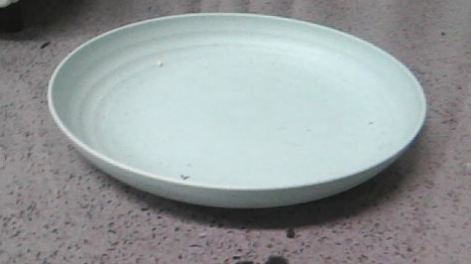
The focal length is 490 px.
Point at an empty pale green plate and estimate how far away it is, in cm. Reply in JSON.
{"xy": [238, 103], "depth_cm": 29.8}
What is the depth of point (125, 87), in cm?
30.4
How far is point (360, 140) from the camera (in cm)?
27.3
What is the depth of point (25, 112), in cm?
28.3
